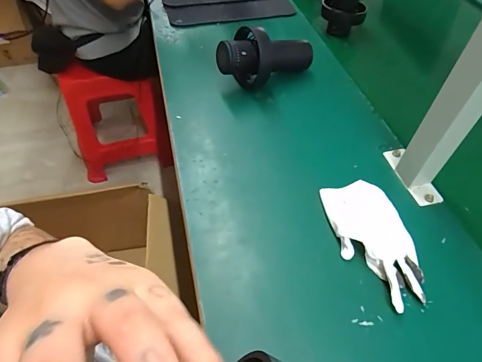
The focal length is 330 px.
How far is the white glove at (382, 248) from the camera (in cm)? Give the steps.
Endpoints: (353, 182), (401, 313)
Physical span ≈ 17.3 cm
Span in the image = √((401 - 353)² + (313 - 182)²) = 140 px
Distance = focal length · physical span / span in the image = 330 · 17.3 / 140 = 40.8 cm
